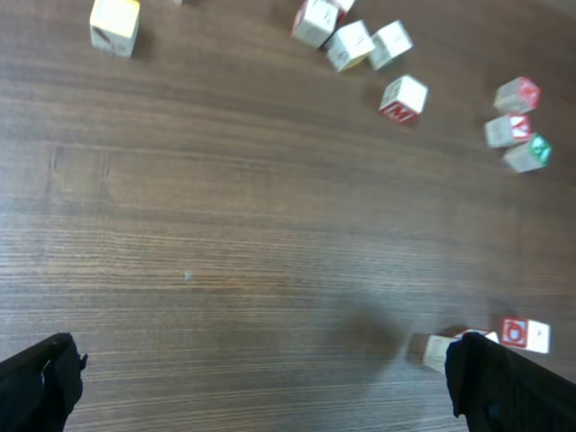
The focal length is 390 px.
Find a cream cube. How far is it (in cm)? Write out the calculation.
Location: (120, 30)
Endpoints: (91, 28), (137, 28)
Apparent size = 137 - 91 = 46 px
Real size ≈ 3.2 cm
Distance from the camera = focal length · real size / apparent size = 390 · 3.2 / 46 = 27.1 cm
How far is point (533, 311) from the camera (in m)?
0.44
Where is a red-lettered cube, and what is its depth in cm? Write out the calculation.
Location: (406, 94)
Endpoints: (385, 90), (423, 109)
Apparent size = √((423 - 385)² + (109 - 90)²) = 42 px
Real size ≈ 4.2 cm
Distance from the camera = focal length · real size / apparent size = 390 · 4.2 / 42 = 39.0 cm
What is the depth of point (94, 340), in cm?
27.7
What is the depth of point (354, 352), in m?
0.35
